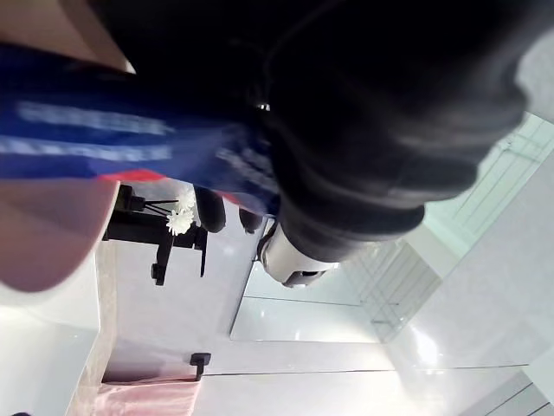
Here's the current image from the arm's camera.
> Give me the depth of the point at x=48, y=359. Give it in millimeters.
About 389 mm.
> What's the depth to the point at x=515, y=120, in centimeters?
The camera is 6.8 cm from the point at x=515, y=120.
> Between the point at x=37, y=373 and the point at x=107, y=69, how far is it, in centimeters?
I get 50.4 cm.
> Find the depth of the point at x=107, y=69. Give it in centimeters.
Maybe 6.7 cm.
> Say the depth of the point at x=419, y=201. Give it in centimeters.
Approximately 8.4 cm.
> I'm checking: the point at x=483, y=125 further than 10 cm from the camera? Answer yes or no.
no
